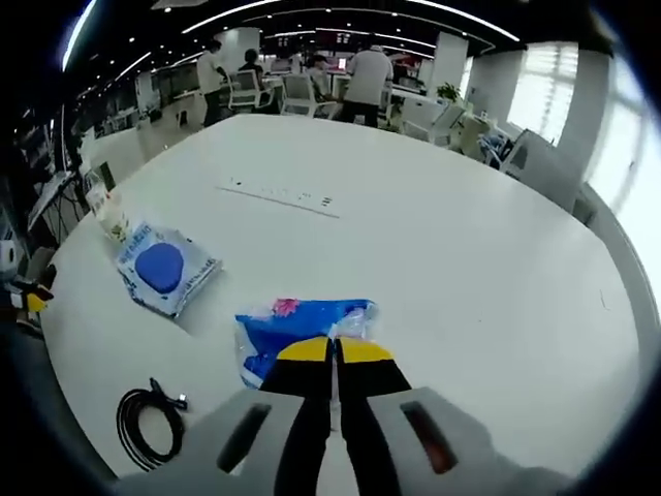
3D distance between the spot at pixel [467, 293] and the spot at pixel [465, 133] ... 276 centimeters
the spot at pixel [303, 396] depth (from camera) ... 6 centimeters
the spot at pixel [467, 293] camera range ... 27 centimeters
